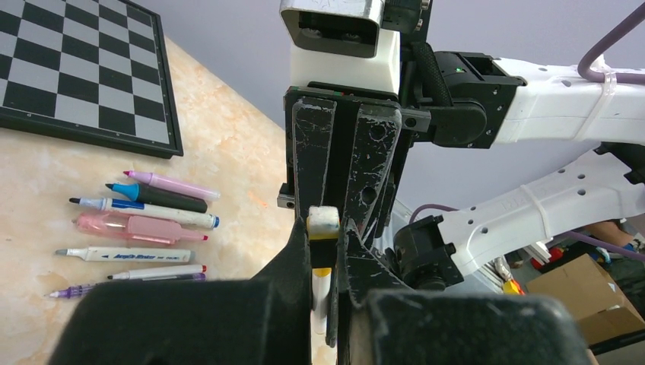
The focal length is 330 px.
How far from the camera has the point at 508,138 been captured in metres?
0.267

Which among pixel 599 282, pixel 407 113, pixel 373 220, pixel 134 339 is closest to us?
pixel 134 339

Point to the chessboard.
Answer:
(84, 76)

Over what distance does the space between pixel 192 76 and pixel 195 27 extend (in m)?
0.126

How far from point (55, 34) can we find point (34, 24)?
0.059ft

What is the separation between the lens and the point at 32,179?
0.285 meters

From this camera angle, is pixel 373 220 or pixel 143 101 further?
pixel 143 101

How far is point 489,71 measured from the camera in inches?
10.43

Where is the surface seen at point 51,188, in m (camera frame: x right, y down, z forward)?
(-0.247, 0.006, 0.290)

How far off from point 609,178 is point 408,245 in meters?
0.219

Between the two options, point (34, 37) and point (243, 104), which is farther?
point (243, 104)

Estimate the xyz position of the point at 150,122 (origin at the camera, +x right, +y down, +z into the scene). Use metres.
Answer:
(-0.211, -0.072, 0.390)

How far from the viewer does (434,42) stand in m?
0.563

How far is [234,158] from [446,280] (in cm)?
33.1

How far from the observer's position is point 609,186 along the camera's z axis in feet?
1.067

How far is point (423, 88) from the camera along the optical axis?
23.7 centimetres

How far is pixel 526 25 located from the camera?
528 mm

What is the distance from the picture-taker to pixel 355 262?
9.3cm
